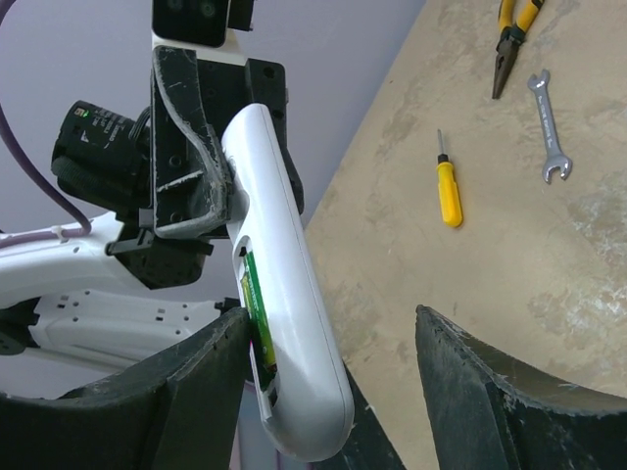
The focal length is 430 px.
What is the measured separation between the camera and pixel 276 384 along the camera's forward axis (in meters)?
0.127

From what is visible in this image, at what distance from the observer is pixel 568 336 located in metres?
0.287

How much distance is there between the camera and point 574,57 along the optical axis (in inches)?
14.92

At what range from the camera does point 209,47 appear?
10.33 inches

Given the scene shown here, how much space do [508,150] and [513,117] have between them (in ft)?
0.127

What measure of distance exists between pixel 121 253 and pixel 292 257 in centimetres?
26.3

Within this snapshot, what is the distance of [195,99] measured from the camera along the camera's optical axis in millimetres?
216

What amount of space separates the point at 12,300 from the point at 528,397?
488 mm

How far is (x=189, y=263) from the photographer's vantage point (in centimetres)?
35.5

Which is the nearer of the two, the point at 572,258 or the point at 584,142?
the point at 572,258

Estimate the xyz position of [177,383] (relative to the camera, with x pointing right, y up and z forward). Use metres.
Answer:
(-0.025, -0.027, 0.079)

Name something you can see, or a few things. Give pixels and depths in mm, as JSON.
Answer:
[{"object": "remote", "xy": [282, 284], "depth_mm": 135}, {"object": "dark green battery", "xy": [254, 305], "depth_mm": 143}, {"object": "yellow screwdriver", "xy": [449, 191], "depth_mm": 443}, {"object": "silver wrench", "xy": [551, 128], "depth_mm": 367}]

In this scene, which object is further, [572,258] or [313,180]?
[313,180]

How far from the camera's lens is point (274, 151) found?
0.565ft

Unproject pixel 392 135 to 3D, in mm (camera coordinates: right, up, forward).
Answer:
(119, 150, 638)

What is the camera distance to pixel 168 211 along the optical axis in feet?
0.725

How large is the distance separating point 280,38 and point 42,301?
1.715ft

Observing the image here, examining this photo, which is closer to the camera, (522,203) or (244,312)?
(244,312)
